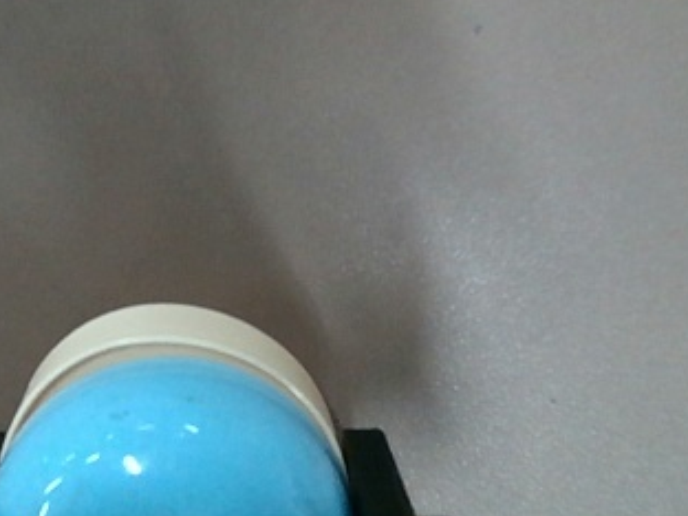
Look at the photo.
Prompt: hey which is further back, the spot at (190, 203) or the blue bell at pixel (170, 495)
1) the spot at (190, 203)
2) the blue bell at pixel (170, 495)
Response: 1

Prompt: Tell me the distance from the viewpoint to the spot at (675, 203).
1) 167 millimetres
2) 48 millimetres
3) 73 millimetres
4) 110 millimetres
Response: 1

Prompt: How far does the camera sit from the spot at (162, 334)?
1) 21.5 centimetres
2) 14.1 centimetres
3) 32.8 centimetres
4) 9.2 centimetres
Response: 2

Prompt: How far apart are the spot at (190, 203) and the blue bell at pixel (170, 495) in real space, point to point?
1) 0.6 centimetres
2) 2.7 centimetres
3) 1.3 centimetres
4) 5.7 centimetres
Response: 4

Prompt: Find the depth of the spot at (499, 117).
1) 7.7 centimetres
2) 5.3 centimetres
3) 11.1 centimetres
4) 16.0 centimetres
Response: 4

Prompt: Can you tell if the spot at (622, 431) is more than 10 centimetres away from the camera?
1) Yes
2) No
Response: 1

